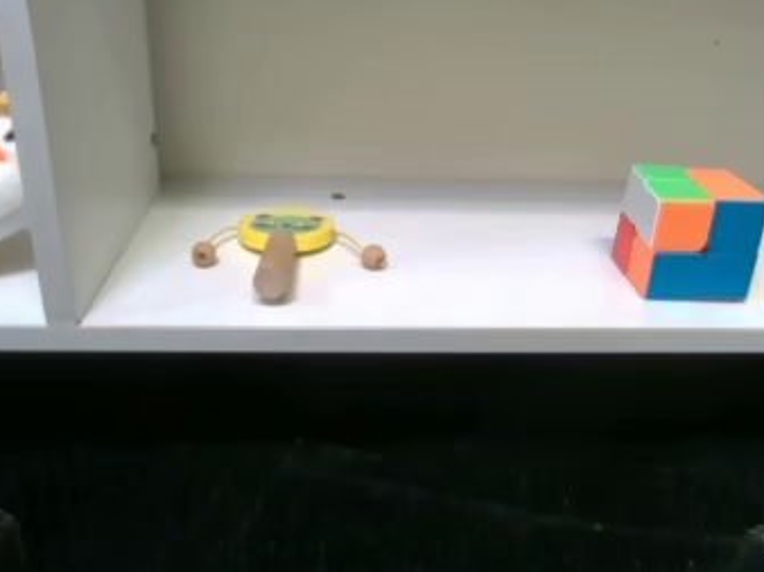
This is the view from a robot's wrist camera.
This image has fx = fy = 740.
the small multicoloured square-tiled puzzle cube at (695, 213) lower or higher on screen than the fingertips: higher
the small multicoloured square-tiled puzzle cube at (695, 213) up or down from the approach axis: down
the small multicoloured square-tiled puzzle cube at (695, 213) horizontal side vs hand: right
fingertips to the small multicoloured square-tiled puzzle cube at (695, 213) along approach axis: 23.9 cm
